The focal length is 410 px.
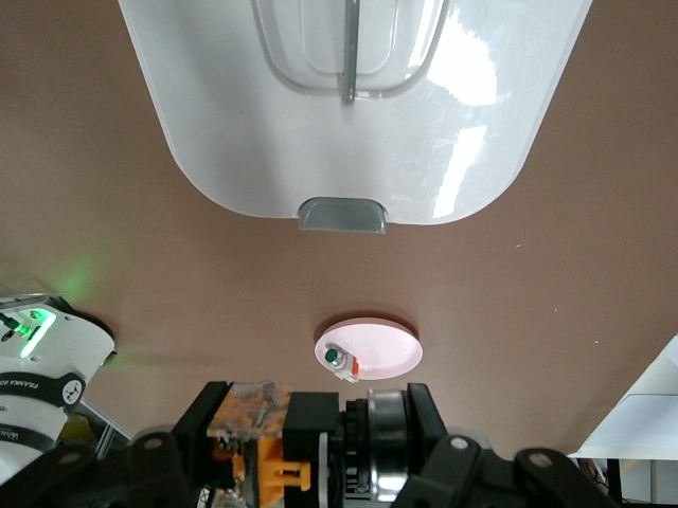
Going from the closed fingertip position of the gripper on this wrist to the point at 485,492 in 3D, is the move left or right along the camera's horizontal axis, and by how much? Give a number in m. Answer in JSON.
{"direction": "right", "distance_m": 0.047}

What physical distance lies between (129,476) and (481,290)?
0.551m

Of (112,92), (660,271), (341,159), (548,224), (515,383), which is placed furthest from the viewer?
(515,383)

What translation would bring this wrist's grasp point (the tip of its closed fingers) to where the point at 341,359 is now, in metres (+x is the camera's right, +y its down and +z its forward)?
(0.009, 0.111, 0.541)

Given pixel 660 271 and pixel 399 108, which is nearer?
pixel 399 108

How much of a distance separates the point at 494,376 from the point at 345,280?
1.262 ft

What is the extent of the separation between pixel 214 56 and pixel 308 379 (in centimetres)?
68.6

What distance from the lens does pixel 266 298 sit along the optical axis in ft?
2.050

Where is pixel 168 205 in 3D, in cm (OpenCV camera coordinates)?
(-21.1, -6.4, 49.9)

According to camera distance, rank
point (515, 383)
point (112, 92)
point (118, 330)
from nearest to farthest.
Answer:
point (112, 92)
point (118, 330)
point (515, 383)

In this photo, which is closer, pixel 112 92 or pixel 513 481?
pixel 513 481

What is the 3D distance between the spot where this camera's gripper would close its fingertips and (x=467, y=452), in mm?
72

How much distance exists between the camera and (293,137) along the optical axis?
0.832ft

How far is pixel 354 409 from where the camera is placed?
137 mm

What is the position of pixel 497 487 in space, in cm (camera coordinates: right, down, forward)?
(3.9, 5.8, 10.3)

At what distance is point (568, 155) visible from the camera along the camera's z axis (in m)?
0.423

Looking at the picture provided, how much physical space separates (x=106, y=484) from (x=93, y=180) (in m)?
0.462

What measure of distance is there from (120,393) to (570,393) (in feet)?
3.116

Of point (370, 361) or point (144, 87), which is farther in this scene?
point (370, 361)

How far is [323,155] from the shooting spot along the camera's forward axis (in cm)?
26.2

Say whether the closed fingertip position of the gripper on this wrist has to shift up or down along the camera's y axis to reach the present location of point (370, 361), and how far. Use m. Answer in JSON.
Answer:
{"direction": "down", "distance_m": 0.121}

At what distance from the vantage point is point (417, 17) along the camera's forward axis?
0.203 metres

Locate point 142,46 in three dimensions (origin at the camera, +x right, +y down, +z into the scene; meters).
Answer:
(-0.107, -0.114, 0.218)

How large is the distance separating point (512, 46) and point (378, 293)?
0.427 m

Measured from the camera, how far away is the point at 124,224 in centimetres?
52.6

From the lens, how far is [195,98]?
9.38 inches

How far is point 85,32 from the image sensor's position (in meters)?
0.356
